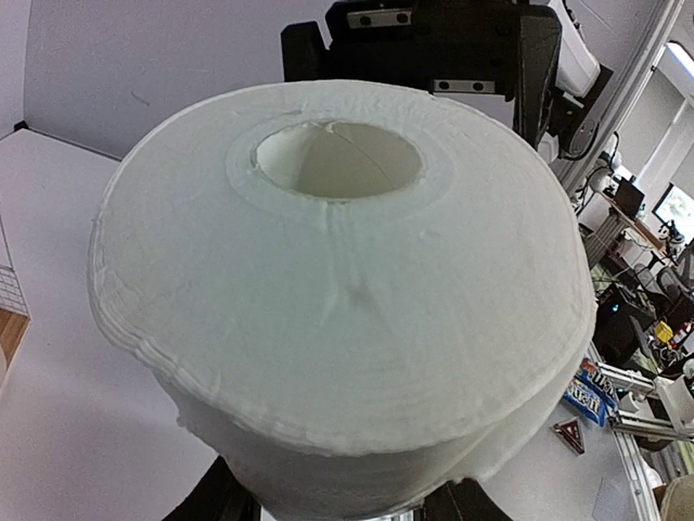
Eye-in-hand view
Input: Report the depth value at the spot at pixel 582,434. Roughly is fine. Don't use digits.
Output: four hundred forty-four millimetres
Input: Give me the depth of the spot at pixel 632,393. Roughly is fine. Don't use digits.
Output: six hundred five millimetres
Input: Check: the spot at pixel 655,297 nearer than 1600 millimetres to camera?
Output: no
